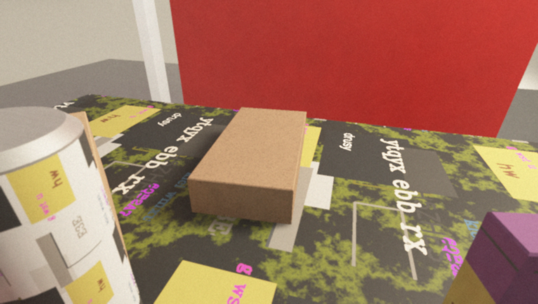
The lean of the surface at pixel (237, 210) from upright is 0°.
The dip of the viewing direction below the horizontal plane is 29°.
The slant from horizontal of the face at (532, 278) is 90°.
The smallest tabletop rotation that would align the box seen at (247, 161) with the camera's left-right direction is 80°.
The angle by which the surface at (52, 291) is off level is 90°.
